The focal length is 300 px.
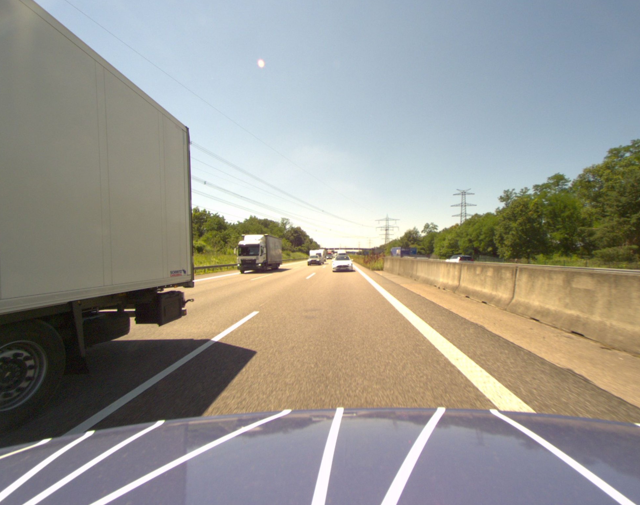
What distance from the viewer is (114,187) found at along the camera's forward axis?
409cm

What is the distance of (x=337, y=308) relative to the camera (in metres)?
9.08

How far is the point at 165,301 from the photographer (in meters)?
5.64

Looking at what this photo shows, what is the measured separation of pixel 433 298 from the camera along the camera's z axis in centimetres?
1024

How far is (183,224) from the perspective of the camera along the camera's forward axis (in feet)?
18.7

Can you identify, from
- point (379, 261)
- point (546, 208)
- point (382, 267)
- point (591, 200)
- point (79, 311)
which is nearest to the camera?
point (79, 311)

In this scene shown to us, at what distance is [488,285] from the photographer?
855 cm

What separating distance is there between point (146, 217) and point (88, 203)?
101cm

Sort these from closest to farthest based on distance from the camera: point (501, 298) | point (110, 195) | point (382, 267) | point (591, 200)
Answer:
point (110, 195) < point (501, 298) < point (382, 267) < point (591, 200)

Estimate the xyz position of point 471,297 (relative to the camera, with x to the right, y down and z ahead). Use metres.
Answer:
(4.97, 1.49, 9.38)

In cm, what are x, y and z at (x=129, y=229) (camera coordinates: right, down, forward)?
(-259, -31, 432)

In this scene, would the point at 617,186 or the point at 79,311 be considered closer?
the point at 79,311

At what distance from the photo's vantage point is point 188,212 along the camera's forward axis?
5926 millimetres

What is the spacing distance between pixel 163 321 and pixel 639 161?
86260mm

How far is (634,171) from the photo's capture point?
4980cm

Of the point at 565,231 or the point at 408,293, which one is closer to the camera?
the point at 408,293

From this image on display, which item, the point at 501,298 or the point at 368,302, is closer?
the point at 501,298

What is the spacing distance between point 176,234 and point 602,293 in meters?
7.39

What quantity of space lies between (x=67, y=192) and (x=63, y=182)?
0.11 m

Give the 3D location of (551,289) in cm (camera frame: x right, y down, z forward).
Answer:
(489, 79, 593)

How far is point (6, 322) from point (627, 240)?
62907 millimetres

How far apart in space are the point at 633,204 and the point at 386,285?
49353 mm

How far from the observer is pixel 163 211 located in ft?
16.7
